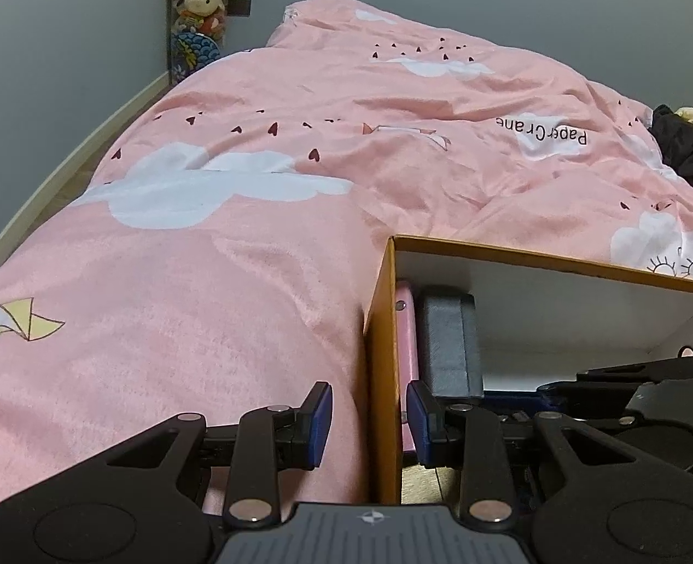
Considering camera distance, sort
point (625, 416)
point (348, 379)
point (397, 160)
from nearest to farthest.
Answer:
point (625, 416), point (348, 379), point (397, 160)

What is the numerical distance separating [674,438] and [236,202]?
0.260 metres

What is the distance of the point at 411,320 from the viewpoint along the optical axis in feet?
0.749

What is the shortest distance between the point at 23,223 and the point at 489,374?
53.16 inches

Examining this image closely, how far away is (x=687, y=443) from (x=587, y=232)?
0.303 m

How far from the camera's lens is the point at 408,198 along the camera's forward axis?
0.383 metres

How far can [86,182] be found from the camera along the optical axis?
3.811ft

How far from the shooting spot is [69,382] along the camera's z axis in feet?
0.391

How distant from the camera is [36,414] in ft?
0.343

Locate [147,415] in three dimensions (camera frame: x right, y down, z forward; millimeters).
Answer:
(-68, 44, 122)

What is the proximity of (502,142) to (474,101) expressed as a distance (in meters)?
0.089

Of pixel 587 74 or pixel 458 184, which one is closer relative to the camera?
pixel 458 184

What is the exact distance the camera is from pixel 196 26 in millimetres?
1433

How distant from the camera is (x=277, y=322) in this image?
0.614ft

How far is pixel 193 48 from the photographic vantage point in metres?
1.501

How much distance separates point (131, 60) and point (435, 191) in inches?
61.82

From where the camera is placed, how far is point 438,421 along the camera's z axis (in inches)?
4.14

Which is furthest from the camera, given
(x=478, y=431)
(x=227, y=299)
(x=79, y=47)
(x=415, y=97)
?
(x=79, y=47)

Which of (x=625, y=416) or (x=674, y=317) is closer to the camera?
(x=625, y=416)

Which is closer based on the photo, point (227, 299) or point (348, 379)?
point (227, 299)

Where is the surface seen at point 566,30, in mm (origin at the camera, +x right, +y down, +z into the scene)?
(965, -1151, 1387)

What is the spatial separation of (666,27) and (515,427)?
2.219 metres

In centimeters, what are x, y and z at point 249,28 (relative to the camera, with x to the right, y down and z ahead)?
(-47.0, -118.9, 161.6)
